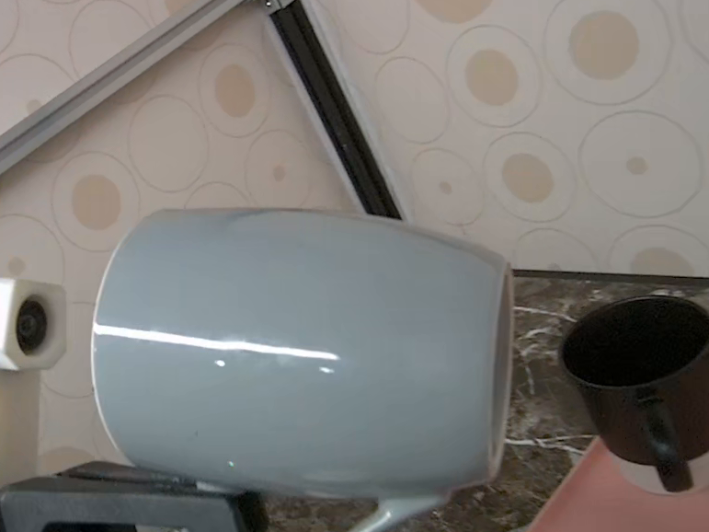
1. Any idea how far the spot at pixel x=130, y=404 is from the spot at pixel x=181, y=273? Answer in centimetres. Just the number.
3.7
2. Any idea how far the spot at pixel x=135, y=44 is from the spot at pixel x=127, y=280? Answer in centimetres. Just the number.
56.9
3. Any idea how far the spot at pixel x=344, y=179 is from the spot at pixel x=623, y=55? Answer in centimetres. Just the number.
36.4
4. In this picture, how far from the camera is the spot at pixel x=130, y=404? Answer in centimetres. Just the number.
15.9
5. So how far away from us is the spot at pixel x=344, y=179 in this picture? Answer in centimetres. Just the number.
88.4
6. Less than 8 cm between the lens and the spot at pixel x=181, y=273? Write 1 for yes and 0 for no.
0
